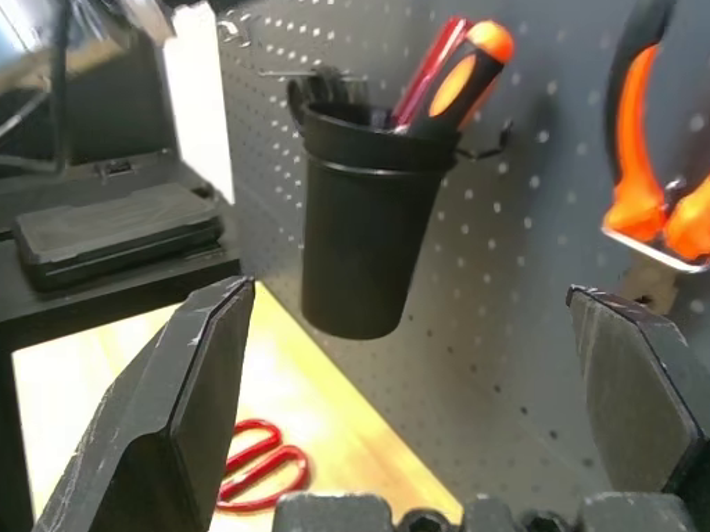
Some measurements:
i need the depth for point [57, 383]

22.1 in

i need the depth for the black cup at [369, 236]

11.0 in

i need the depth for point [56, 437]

19.7 in

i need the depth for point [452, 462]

17.0 in

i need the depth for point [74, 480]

2.8 in

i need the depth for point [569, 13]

9.8 in

